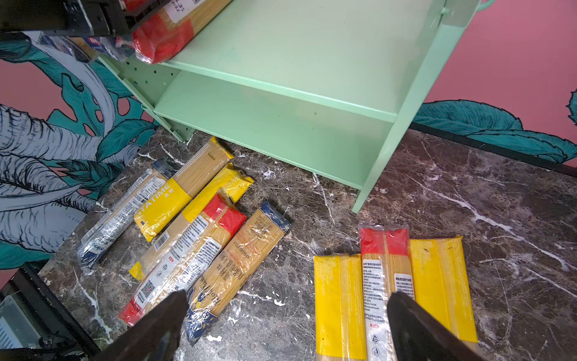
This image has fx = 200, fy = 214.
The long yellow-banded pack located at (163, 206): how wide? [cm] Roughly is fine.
roughly 7 cm
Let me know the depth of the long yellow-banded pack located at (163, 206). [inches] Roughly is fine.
roughly 19 in
